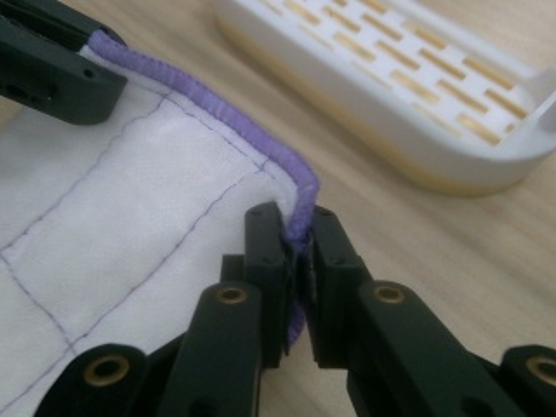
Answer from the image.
Depth comparison between the surface at (164, 141) and the surface at (73, 51): which is farther?
surface at (164, 141)
Please determine how far apart the surface at (476, 131) and the surface at (164, 141) are. (Unit: millimeters) A rough figure will do. Number only.
113
distance from camera to the surface at (202, 204), in millimeters? A rough figure will do. Number only.
105
If you stretched a string from the surface at (73, 51) straight to the surface at (357, 299), how long would it be, in millimeters? A rough figure will do. Number only.
94
The surface at (75, 301) vs the surface at (476, 131), which is nearer the lens?
surface at (75, 301)
